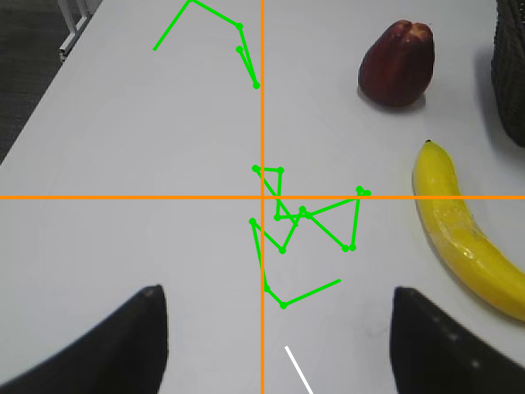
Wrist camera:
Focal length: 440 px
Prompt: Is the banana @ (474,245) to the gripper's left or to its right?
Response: right

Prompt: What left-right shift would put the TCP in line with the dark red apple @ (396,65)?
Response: right by 4.8 inches

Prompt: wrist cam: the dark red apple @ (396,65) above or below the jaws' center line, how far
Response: up by 1.8 inches

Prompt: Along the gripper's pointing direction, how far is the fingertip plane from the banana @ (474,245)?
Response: 9.1 inches

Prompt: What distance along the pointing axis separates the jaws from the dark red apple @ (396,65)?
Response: 14.5 inches

